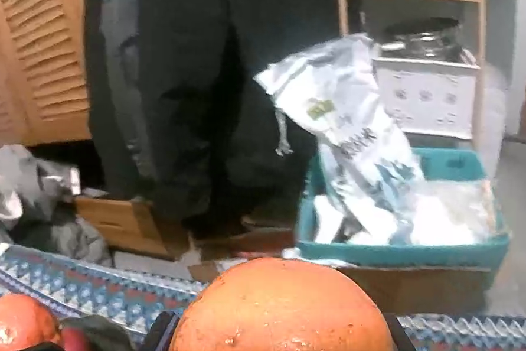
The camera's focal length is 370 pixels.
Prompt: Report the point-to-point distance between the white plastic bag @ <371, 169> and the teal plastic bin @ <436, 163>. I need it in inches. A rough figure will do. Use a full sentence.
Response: Measured in 3D, the distance from the white plastic bag @ <371, 169> to the teal plastic bin @ <436, 163> is 8 inches.

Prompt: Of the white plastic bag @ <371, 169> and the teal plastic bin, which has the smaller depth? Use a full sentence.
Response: The white plastic bag @ <371, 169> and the teal plastic bin differ in depth, and the closer of them is the white plastic bag.

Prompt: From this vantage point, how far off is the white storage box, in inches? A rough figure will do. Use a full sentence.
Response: The estimated depth of the white storage box from the camera is 26 inches.

